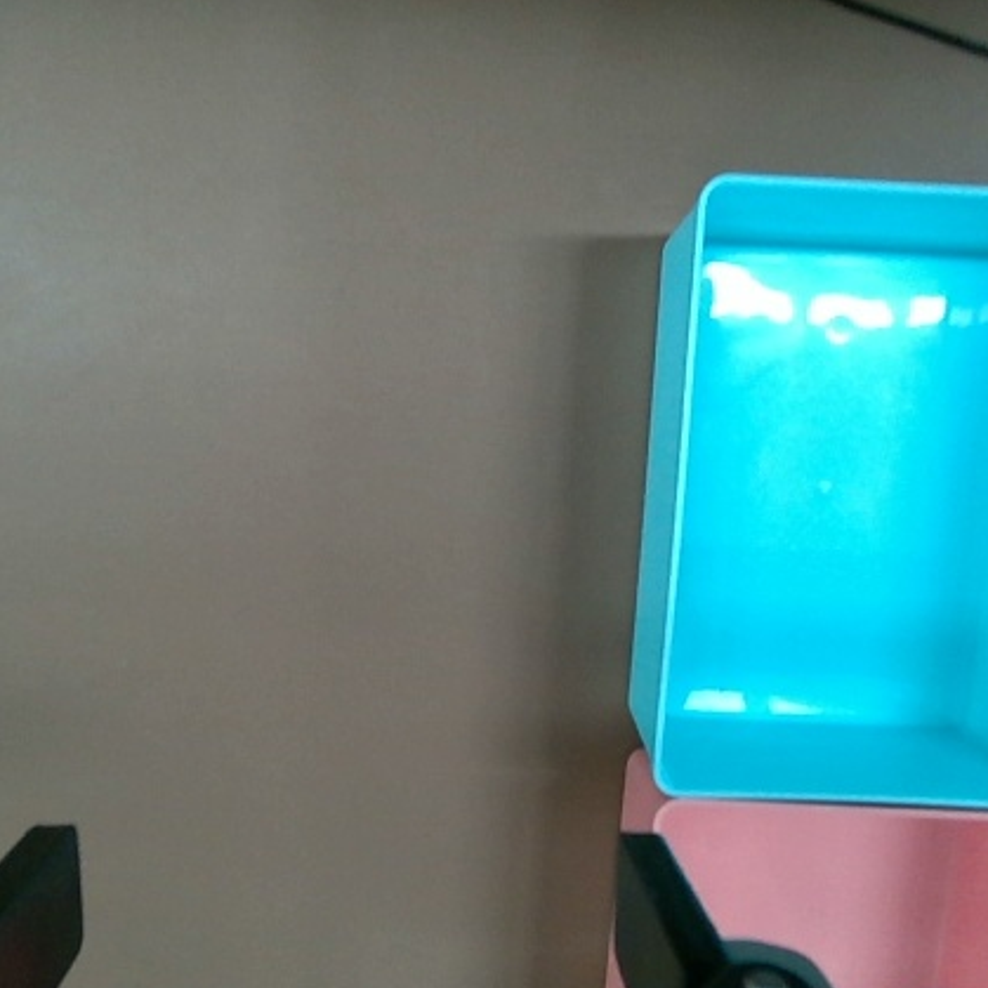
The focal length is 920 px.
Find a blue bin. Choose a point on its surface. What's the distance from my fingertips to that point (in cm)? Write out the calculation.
Where the fingertips would meet: at (356, 852), depth ≈ 16.4 cm
Blue bin: at (906, 392), depth ≈ 56.4 cm
Forward = object depth - fingertip depth = 56.4 - 16.4 = 40.0 cm
Right of the fingertips ≈ 31.6 cm
Down from the fingertips ≈ -13.9 cm
Total distance = √(forward² + right² + down²) = √(40.0² + 31.6² + (-13.9)²) = 52.8 cm
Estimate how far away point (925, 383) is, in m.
0.563
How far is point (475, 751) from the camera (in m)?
0.593
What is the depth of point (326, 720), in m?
0.590
